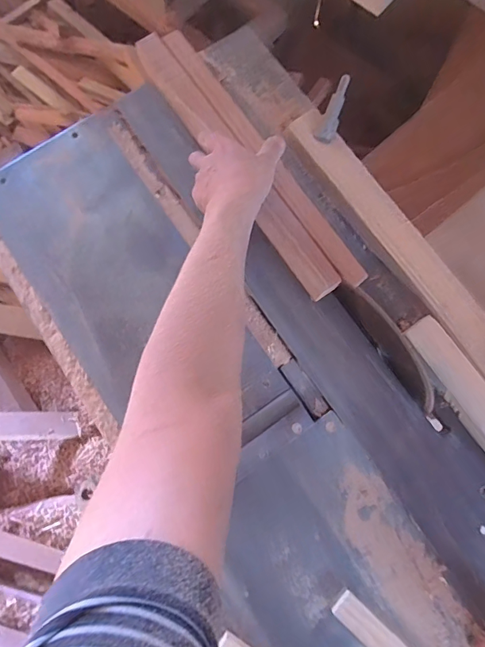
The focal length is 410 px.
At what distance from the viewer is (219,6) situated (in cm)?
113.2

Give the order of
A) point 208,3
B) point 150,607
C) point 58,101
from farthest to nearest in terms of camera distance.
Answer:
point 58,101 > point 208,3 > point 150,607

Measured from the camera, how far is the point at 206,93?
0.556m

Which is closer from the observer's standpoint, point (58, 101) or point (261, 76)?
point (261, 76)

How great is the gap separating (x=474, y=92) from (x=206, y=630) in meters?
0.842

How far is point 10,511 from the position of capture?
0.895 metres

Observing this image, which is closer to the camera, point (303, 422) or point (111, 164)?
point (303, 422)

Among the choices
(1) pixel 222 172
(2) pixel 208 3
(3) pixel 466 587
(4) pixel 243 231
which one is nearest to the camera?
(4) pixel 243 231

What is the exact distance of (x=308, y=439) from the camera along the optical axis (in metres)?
0.517

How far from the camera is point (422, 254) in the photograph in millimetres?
522

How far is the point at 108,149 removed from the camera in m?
0.594

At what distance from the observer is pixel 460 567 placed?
49.3 centimetres

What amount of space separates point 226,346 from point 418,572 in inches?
16.05

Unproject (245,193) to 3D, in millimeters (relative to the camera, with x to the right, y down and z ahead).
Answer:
(3, -128, 402)

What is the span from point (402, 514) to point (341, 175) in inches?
17.37

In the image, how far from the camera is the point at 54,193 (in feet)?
1.897

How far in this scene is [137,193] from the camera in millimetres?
582

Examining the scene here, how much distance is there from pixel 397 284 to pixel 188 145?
1.169 ft

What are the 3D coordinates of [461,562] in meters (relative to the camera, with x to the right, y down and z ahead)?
(0.265, 0.289, 0.494)

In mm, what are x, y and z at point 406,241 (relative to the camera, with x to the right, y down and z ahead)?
(210, -105, 522)

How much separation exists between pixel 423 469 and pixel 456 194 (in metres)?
0.534

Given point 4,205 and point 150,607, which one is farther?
point 4,205

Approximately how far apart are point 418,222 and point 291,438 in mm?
582
